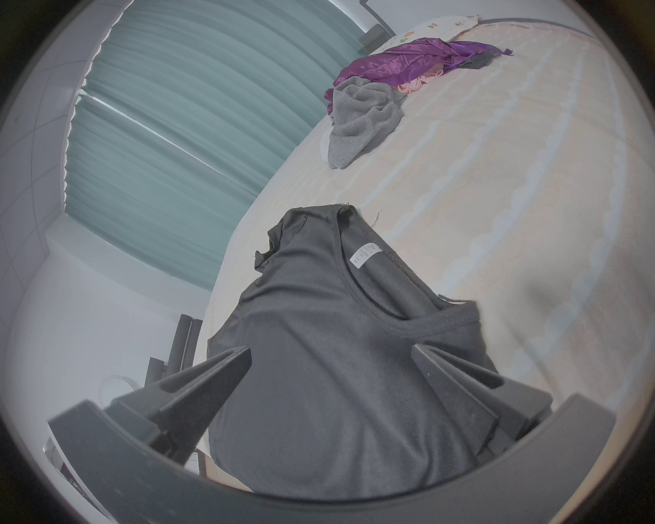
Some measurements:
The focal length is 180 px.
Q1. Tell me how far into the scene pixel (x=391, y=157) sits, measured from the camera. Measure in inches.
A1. 9.3 inches

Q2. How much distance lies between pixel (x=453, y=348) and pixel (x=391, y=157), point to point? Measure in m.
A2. 0.259 meters

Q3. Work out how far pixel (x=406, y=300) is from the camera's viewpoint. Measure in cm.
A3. 13.1 centimeters

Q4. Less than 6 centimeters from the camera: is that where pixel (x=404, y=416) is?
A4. no

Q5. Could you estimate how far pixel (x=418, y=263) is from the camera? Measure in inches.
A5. 5.7 inches

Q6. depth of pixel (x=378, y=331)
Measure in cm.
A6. 13.9 centimeters

